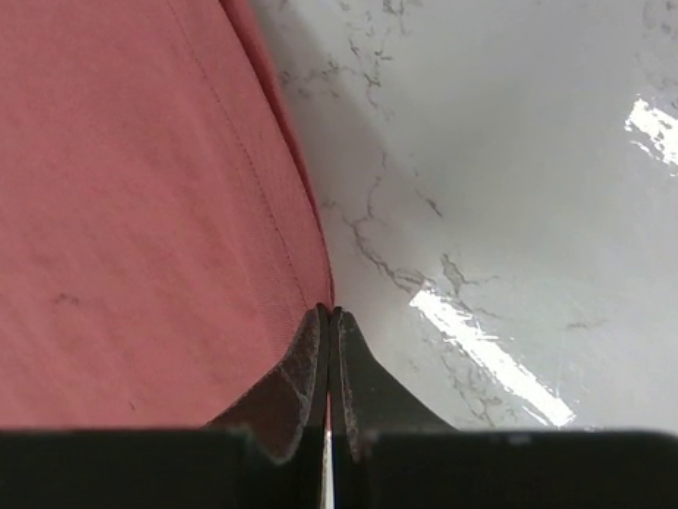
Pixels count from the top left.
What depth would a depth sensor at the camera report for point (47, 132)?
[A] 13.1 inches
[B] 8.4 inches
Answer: B
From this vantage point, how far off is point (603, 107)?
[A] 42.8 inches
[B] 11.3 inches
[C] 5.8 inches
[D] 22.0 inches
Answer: C
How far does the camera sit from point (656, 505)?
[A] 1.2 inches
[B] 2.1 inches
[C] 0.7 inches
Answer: A
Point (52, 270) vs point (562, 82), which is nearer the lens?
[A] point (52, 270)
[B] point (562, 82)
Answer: B
